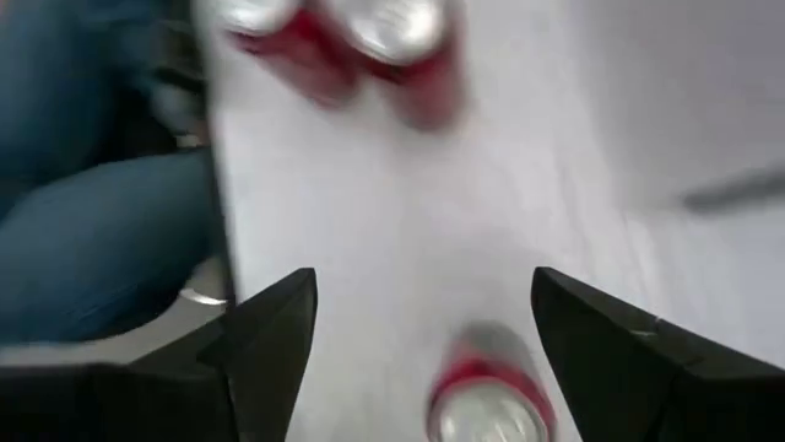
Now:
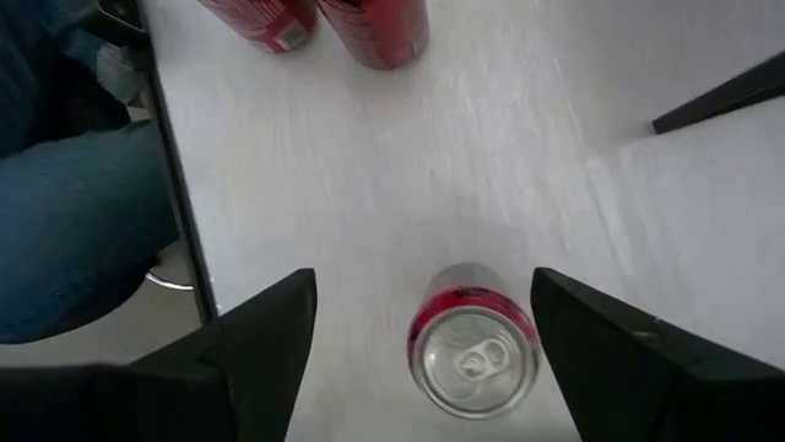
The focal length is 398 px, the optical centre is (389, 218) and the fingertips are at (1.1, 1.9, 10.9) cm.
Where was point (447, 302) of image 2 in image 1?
[466, 373]
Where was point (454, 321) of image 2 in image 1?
[473, 394]
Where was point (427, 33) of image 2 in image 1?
[466, 99]
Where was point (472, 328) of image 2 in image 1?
[490, 405]
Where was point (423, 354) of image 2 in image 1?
[441, 421]
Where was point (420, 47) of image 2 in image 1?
[458, 111]
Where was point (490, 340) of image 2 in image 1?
[507, 420]
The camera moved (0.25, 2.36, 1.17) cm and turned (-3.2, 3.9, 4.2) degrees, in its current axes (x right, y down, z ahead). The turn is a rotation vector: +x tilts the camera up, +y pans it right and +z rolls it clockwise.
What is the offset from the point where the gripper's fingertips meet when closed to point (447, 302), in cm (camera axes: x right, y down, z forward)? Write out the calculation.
Match in image 1: (466, 373)
Lens distortion: small
Without the rotation = (466, 373) rotated by (3.2, -3.9, -4.2) degrees = (447, 341)
Disparity in y = 341 − 302 = 39 px
Pixels from centre = 341 − 218 = 123 px
Depth = (focal length × move down − pixels from centre × move ahead) / disparity = (398 × 2.36 − 123 × 1.17) / 39 = (939.28 − 143.91) / 39 = 795.37 / 39 = 20.4 cm
Right of the camera = (x − centre x) × depth / focal length = (447 − 389) × 20.4 / 398 = 3.0 cm
Down from the camera = (y − centre y) × depth / focal length = (302 − 218) × 20.4 / 398 = 4.3 cm
From the fingertips = (right, down, depth) − fingertips = (3.0, 4.3, 20.4) − (1.1, 1.9, 10.9) = (1.9, 2.4, 9.5) cm
Would closing now pinch that exact spot? no
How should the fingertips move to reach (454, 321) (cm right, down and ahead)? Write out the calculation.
Match in image 1: (473, 394)
Lens distortion: small
Without the rotation = (473, 394) rotated by (3.2, -3.9, -4.2) degrees = (455, 361)
Disparity in y = 361 − 321 = 40 px
Pixels from centre = 361 − 218 = 143 px
Depth = (focal length × move down − pixels from centre × move ahead) / disparity = (398 × 2.36 − 143 × 1.17) / 40 = (939.28 − 167.31) / 40 = 771.97 / 40 = 19.3 cm
Right of the camera = (x − centre x) × depth / focal length = (454 − 389) × 19.3 / 398 = 3.2 cm
Down from the camera = (y − centre y) × depth / focal length = (321 − 218) × 19.3 / 398 = 5.0 cm
From the fingertips = (right, down, depth) − fingertips = (3.2, 5.0, 19.3) − (1.1, 1.9, 10.9) = (2.1, 3.1, 8.4) cm
Would closing now pinch that exact spot? no
